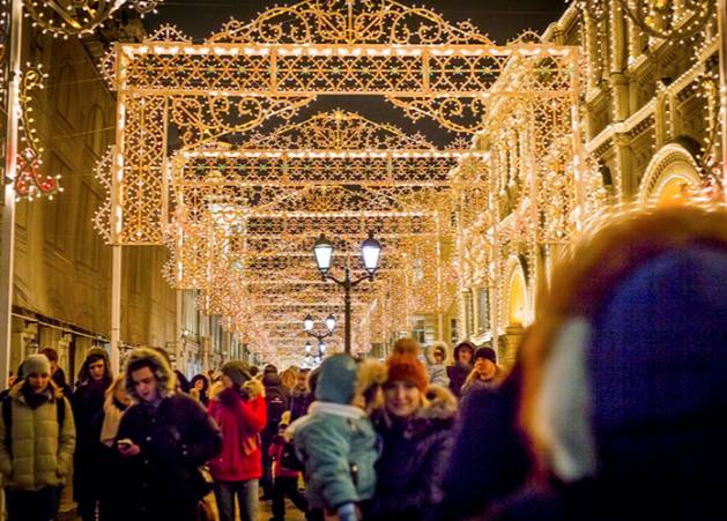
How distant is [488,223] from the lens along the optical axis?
30.2 meters

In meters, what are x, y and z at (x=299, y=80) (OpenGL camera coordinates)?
(-0.92, 2.60, -16.27)

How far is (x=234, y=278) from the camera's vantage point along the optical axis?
130 ft

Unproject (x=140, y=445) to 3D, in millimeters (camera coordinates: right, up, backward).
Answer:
(-1437, -1191, -7277)

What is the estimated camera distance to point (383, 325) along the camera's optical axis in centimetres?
5206

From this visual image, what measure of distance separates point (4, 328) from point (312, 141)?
1408 centimetres

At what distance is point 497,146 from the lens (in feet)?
77.6

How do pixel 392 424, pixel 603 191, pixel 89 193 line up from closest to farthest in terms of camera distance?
1. pixel 392 424
2. pixel 603 191
3. pixel 89 193

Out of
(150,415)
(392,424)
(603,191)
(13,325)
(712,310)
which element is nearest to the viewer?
(712,310)

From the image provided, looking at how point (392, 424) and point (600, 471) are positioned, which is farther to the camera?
point (392, 424)

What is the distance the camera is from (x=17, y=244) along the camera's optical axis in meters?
21.2

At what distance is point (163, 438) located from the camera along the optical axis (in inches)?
289

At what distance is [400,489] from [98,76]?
2652 cm

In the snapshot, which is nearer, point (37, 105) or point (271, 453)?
point (271, 453)

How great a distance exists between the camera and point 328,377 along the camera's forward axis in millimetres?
5984

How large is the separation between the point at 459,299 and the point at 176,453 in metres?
25.9

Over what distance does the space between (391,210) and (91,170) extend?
917cm

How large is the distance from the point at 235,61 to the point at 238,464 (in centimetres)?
757

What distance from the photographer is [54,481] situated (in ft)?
29.6

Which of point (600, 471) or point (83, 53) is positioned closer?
point (600, 471)

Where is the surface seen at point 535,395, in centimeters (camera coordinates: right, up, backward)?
(22, -17, -142)

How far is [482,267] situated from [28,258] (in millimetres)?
9510

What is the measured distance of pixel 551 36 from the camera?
32.5 m
